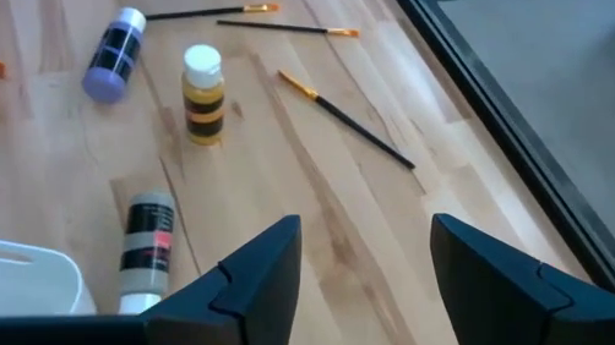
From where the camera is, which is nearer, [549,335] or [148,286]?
[549,335]

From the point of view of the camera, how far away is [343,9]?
0.521 meters

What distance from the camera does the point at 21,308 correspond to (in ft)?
0.939

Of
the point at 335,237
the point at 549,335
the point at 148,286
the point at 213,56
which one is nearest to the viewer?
the point at 549,335

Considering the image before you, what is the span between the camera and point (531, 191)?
1.421 feet

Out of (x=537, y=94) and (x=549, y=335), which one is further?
(x=537, y=94)

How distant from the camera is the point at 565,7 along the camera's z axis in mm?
2222

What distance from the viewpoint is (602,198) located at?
1572mm

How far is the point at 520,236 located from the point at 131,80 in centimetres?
42.5

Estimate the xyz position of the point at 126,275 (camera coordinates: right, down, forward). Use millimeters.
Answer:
(-125, 72, 288)

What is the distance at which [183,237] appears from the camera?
0.338m

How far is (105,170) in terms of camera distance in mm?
354

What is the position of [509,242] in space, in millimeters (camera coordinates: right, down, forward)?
(208, 73, 396)

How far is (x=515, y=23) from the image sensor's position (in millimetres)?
2047

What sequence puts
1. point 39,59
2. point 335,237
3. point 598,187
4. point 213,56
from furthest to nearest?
1. point 598,187
2. point 39,59
3. point 335,237
4. point 213,56

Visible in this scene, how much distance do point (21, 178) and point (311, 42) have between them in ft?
1.043

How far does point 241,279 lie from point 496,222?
39.6 cm

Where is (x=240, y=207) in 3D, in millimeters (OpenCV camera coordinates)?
(-58, 31, 361)

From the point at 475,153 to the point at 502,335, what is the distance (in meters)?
0.411

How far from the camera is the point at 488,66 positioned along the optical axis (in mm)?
1830

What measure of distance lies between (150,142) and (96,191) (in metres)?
0.062

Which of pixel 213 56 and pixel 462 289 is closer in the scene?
pixel 462 289

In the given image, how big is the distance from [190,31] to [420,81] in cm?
27.5
